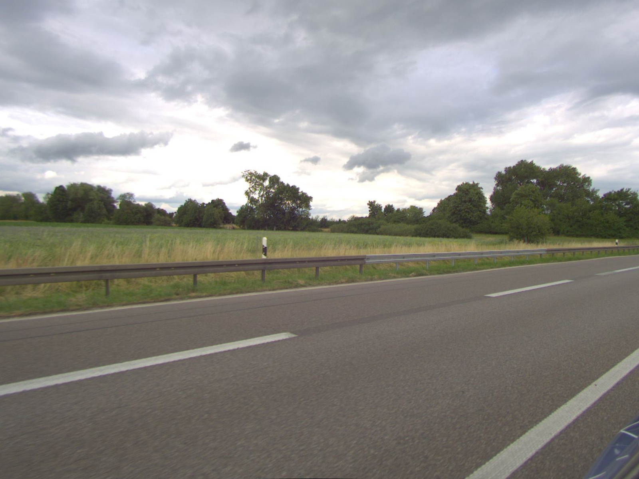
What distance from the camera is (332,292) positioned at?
1003 centimetres

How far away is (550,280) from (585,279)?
1.79 m

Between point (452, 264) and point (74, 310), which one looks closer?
point (74, 310)

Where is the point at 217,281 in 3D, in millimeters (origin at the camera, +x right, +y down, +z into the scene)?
(-2881, 1146, 11167)

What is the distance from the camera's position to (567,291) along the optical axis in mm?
10707

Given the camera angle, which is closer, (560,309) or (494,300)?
(560,309)

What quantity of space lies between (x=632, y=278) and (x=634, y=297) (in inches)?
218

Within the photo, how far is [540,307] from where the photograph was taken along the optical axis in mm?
8304

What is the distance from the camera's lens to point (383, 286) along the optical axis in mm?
11074

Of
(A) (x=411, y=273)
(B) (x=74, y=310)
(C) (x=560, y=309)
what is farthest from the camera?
(A) (x=411, y=273)

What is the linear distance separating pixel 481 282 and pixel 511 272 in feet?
14.4

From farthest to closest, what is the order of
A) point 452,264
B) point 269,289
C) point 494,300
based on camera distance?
point 452,264, point 269,289, point 494,300

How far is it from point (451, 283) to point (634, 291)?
4.66 meters

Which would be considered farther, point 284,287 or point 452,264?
point 452,264

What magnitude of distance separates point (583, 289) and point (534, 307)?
164 inches

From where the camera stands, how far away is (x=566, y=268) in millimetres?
18020

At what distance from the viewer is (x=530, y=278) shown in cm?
1388

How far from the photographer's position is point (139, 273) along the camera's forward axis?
8.61m

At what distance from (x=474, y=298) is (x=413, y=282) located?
10.0 ft

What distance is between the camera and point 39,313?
7045mm

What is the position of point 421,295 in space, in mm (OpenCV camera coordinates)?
(2470, 1311, 9640)

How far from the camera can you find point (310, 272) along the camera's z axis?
1477 centimetres

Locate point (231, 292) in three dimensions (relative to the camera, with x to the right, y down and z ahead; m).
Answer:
(-2.11, 1.22, 9.50)
